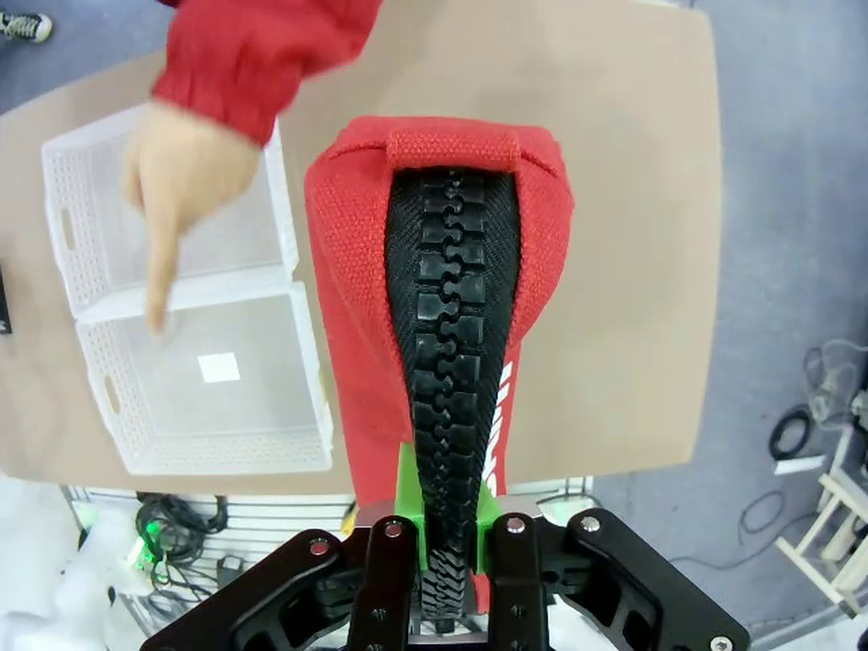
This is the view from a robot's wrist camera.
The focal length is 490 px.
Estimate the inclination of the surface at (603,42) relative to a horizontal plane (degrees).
0 degrees
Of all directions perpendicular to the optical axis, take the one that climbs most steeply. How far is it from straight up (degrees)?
71 degrees
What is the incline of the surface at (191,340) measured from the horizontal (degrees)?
0 degrees
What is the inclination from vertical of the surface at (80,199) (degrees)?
7 degrees
